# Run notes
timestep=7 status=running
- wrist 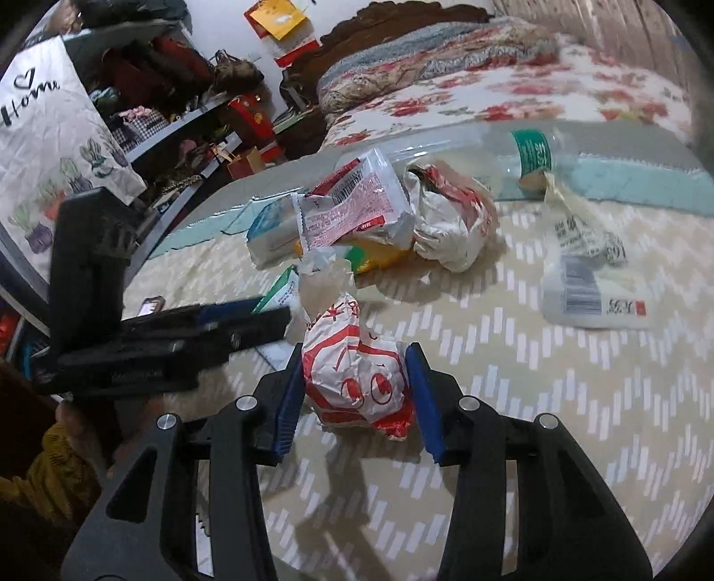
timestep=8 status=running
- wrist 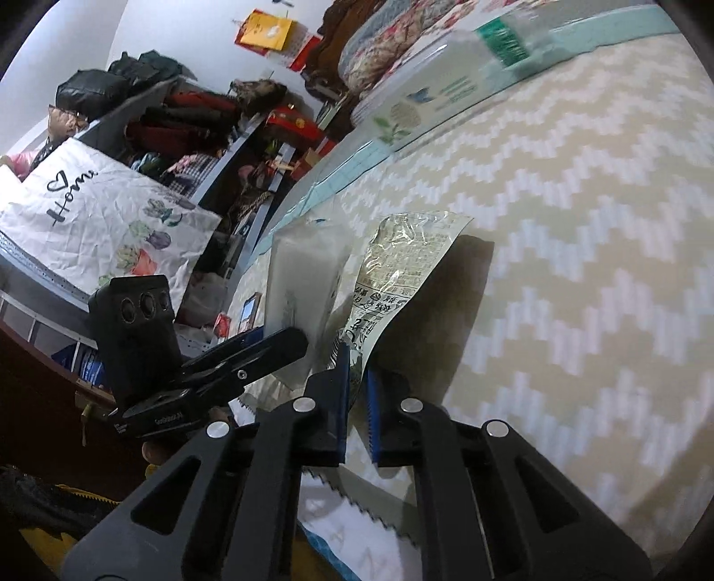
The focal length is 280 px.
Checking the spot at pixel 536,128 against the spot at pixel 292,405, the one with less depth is the spot at pixel 292,405.
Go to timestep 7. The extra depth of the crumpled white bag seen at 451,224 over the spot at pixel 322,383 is four centimetres.
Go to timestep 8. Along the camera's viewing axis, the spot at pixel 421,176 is nineteen centimetres out.
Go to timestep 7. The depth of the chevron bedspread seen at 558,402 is nine centimetres.
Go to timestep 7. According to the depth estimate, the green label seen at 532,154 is sixteen centimetres from the camera.
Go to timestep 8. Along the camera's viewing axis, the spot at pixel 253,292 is fifty centimetres out.
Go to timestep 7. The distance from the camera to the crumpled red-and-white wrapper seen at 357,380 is ten centimetres.
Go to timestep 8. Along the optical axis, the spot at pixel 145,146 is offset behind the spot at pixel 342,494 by one hundred six centimetres.
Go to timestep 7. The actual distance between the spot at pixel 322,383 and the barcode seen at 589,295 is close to fourteen centimetres.
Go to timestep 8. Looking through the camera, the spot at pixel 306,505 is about fourteen centimetres away.
